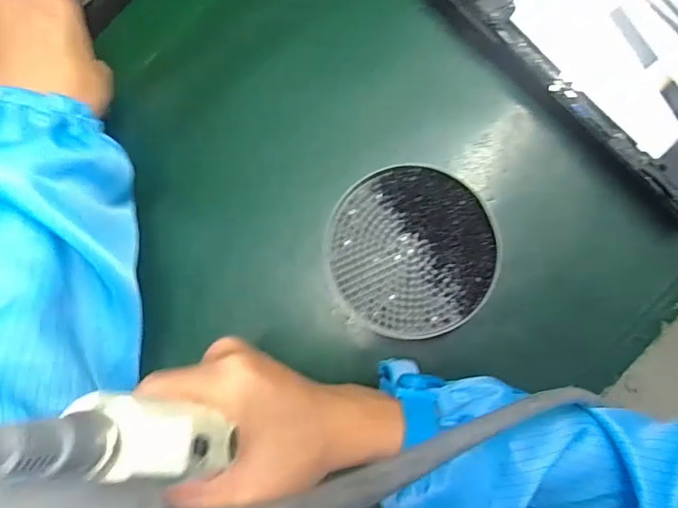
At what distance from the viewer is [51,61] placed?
1.026 feet

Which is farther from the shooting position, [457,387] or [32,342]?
[457,387]

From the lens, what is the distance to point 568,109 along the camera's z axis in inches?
13.16

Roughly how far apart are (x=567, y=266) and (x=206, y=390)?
25.1cm

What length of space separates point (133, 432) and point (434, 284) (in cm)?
22.9

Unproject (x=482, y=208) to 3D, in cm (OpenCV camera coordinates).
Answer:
(9.5, -3.0, 33.9)

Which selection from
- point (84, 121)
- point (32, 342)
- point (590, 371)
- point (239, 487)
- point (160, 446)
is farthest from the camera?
point (590, 371)

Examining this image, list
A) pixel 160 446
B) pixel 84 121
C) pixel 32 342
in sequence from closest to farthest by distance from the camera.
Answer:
pixel 160 446
pixel 32 342
pixel 84 121

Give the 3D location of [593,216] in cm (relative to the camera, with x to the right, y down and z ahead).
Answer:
(16.9, -2.5, 33.7)

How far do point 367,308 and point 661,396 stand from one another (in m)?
0.81

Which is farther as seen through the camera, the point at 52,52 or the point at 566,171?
the point at 566,171

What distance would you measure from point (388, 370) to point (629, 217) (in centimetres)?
18.6

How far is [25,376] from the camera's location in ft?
0.80

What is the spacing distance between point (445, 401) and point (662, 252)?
17.8 cm

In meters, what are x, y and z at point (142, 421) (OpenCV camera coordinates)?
(-0.061, 0.052, 0.164)

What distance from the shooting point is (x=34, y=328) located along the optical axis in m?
0.25

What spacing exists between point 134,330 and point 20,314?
7.4 centimetres

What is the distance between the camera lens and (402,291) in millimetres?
350

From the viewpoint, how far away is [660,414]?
3.049 ft

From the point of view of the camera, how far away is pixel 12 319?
0.810ft

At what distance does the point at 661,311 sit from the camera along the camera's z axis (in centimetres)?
32.9

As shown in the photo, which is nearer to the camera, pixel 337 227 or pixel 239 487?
pixel 239 487

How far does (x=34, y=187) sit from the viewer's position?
0.853ft
